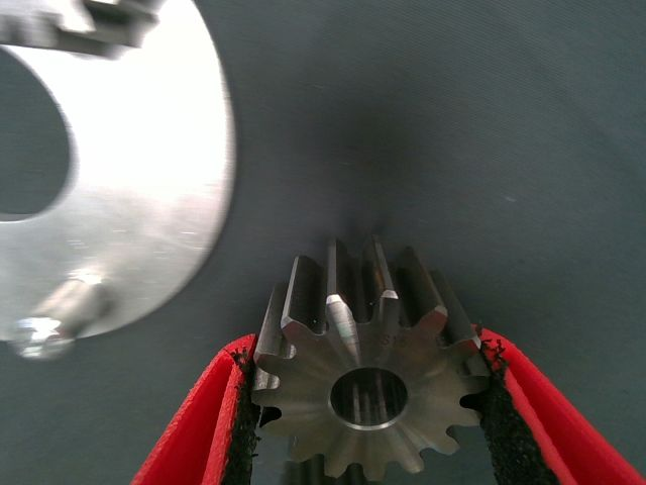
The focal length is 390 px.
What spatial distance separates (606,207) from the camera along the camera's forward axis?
0.137 m

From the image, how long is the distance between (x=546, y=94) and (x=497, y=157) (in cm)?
2.4

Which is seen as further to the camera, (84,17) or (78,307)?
(78,307)

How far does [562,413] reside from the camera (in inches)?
2.57

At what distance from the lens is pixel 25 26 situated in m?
0.094

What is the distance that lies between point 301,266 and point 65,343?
0.312ft

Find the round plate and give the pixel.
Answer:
[152, 201]

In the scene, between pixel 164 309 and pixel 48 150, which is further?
pixel 164 309

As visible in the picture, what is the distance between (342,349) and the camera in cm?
7.4

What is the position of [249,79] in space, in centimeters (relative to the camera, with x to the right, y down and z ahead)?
(-2.3, -4.5, 11.0)

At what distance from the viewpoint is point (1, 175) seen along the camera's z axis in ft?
0.373

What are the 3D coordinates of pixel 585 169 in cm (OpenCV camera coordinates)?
(8.8, -2.3, 13.1)

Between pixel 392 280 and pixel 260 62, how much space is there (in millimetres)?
72

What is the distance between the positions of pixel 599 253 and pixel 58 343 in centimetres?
19.4

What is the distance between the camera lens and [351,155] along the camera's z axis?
12.2 cm

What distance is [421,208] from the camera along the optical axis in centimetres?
13.1

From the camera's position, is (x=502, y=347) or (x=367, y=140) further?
(x=367, y=140)

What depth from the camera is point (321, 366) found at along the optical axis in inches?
2.97
